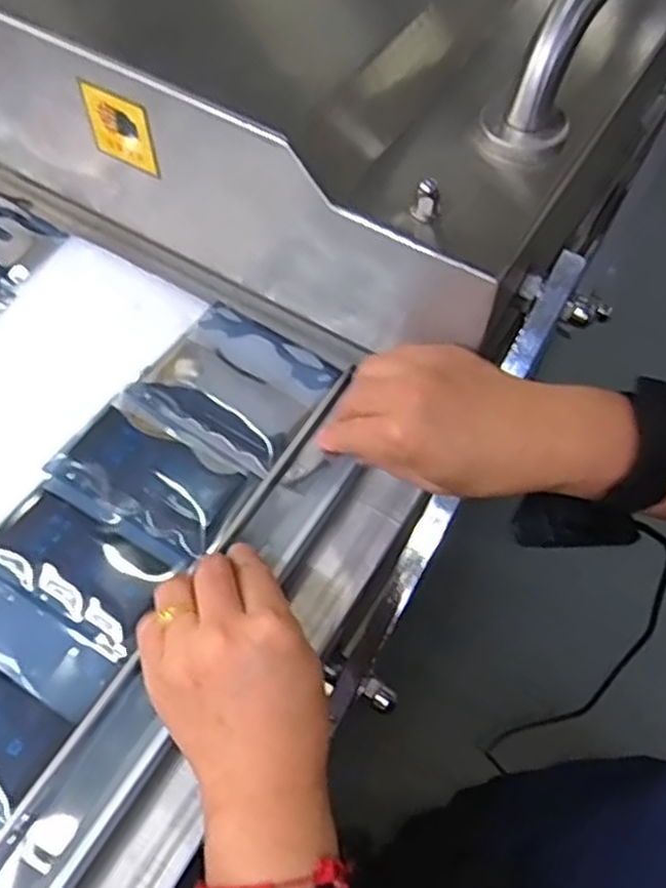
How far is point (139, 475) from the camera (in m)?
0.46
